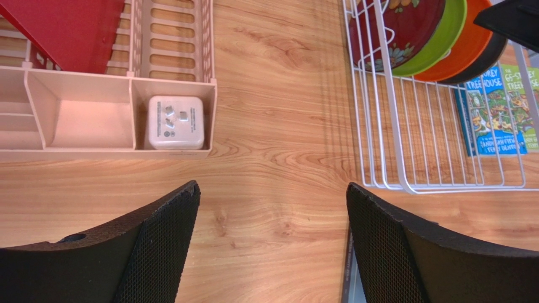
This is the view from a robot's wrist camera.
Operator: If the image centre were the origin and the x-axis pointed right, would the white plug's x value be negative or positive?
[A] positive
[B] negative
Robot: B
Operator: A person stands in front of the camera, facing it. Which of their hands, right or left, is nearer to the white plug?
[A] right
[B] left
Robot: A
Operator: Facing the same way as the lens, would the dark red plate at [405, 26] be off to your right or left?
[A] right
[B] left
Robot: A
